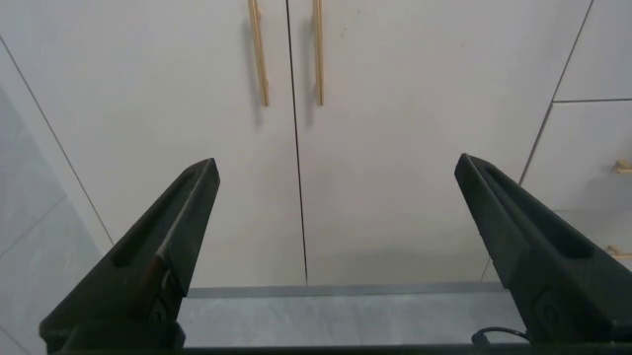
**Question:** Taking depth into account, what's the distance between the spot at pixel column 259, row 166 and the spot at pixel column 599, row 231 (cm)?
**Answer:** The vector from the spot at pixel column 259, row 166 to the spot at pixel column 599, row 231 has a length of 66.4cm.

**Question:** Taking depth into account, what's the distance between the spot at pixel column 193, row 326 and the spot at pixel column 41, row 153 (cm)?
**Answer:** The vector from the spot at pixel column 193, row 326 to the spot at pixel column 41, row 153 has a length of 47.6cm.

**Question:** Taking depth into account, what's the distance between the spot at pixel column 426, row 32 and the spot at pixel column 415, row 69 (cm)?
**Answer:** The vector from the spot at pixel column 426, row 32 to the spot at pixel column 415, row 69 has a length of 4.8cm.

